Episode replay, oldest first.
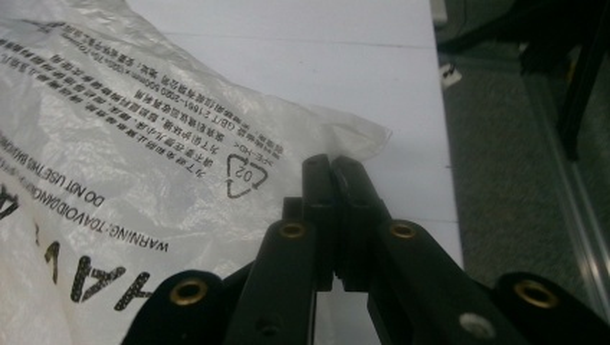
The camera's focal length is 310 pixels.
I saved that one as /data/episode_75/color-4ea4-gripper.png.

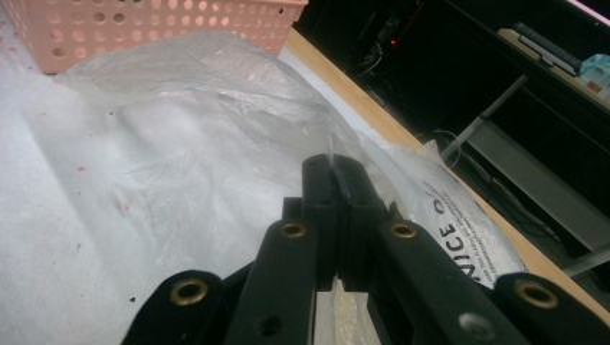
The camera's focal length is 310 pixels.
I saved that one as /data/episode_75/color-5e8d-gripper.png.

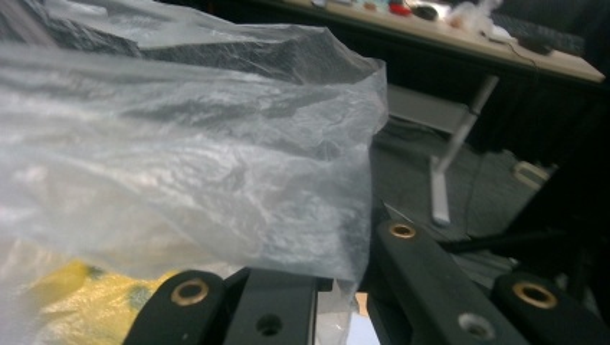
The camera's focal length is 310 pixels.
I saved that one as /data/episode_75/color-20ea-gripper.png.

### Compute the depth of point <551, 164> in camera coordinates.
Depth: 168.6cm.

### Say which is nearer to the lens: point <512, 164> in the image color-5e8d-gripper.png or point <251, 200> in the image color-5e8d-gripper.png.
The nearer one is point <251, 200> in the image color-5e8d-gripper.png.

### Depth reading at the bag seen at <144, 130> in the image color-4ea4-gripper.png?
That's 14.0cm.

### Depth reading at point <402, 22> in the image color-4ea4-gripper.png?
Looks like 18.7cm.

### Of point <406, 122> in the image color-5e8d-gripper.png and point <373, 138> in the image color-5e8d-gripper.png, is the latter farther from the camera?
No

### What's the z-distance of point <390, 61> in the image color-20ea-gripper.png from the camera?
I'd say 141.7cm.

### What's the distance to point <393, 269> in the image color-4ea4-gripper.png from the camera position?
I'd say 6.4cm.

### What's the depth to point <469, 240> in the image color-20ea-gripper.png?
About 125.6cm.

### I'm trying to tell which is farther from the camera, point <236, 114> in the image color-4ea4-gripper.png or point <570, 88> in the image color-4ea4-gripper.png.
The farther one is point <570, 88> in the image color-4ea4-gripper.png.

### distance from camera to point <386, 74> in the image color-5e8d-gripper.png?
About 191.9cm.

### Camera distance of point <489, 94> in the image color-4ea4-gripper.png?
It's about 119.3cm away.

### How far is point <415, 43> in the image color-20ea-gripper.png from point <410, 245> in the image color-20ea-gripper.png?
roughly 87.4cm

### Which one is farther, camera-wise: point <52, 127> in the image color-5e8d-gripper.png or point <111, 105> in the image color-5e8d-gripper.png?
Point <111, 105> in the image color-5e8d-gripper.png lies farther out.

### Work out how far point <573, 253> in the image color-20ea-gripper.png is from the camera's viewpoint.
Roughly 100.5cm from the viewpoint.

